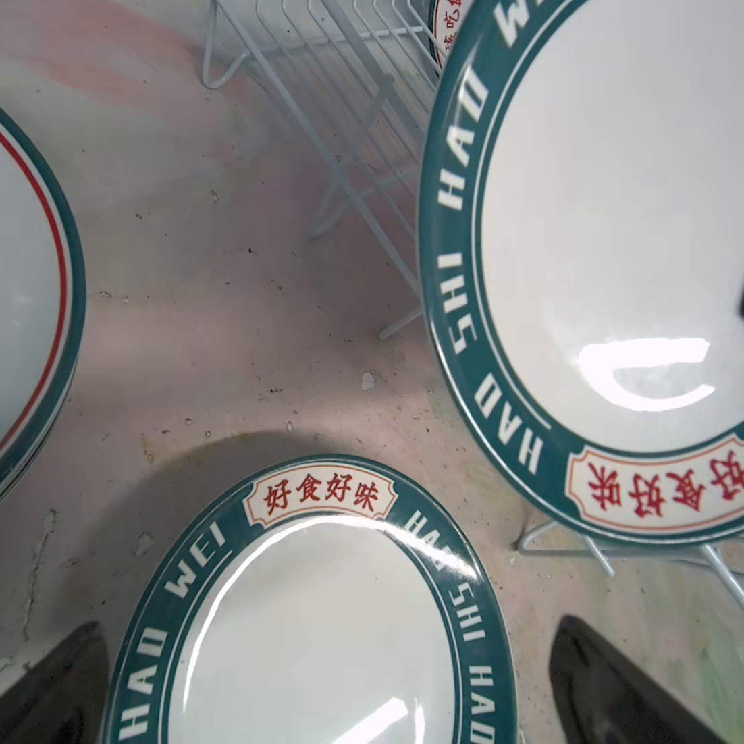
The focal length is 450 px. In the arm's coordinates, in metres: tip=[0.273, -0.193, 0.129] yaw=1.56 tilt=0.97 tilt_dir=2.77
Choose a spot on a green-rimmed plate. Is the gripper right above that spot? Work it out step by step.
Green-rimmed plate: pixel (664, 229)
Spot straight below the gripper: (201, 621)
Error right in the image ≈ 0.097 m
Error up in the image ≈ 0.104 m
Image right, in the arm's axes = (cos(yaw), sin(yaw)) = (cos(1.56), sin(1.56)) = (0.011, 1.000)
Image up, in the arm's axes = (-sin(yaw), cos(yaw)) = (-1.000, 0.011)
Move = error right * image right + error up * image up = 0.097 * (0.011, 1.000) + 0.104 * (-1.000, 0.011) = (-0.103, 0.098) m
Target = tip + move = (0.273, -0.193) + (-0.103, 0.098) = (0.170, -0.095) m
Distance to move = sqrt((-0.103)^2 + 0.098^2) = 0.142 m
Lined up (within 0.02 m)? 0.142 >= 0.02, so no
